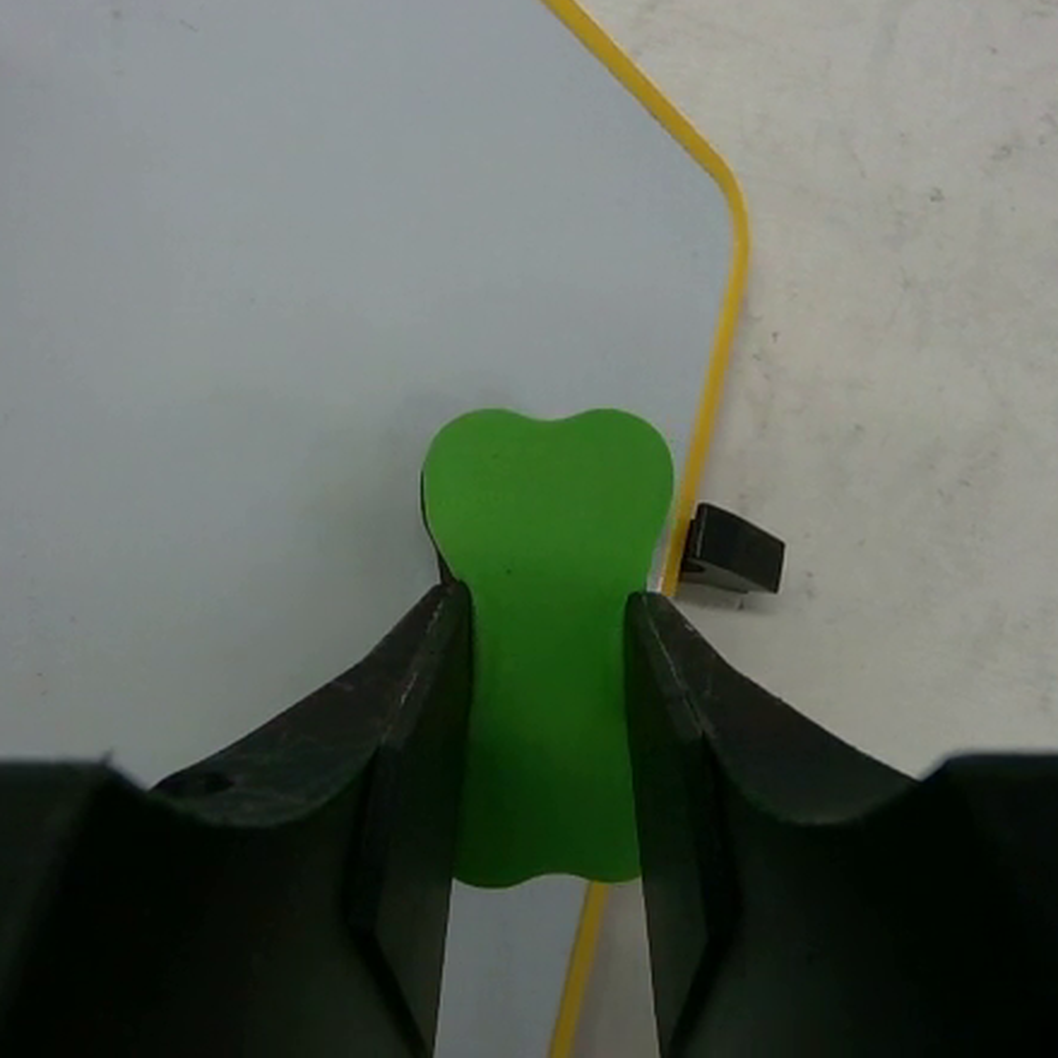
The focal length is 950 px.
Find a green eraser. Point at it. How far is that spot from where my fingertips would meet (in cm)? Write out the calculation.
Where the fingertips would meet: pixel (532, 597), depth ≈ 14.9 cm
Green eraser: pixel (547, 510), depth ≈ 14.1 cm
Forward = object depth − fingertip depth = 14.1 − 14.9 = -0.8 cm
Right of the fingertips ≈ 0.2 cm
Down from the fingertips ≈ -1.4 cm
Straight-line distance = √(forward² + right² + down²) = √((-0.8)² + 0.2² + (-1.4)²) = 1.6 cm
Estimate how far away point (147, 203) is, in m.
0.23
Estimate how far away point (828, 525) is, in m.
0.25
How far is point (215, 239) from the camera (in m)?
0.23
